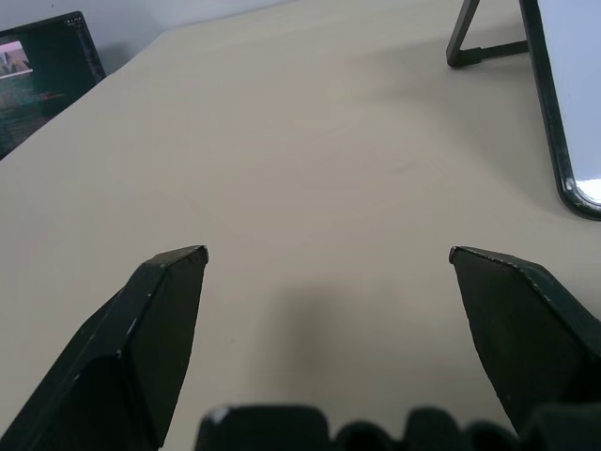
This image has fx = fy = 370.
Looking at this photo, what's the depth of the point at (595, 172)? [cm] 13.2 centimetres
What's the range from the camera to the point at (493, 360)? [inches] 3.2 inches
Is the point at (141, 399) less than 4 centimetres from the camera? no
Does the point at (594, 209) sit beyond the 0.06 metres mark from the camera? yes
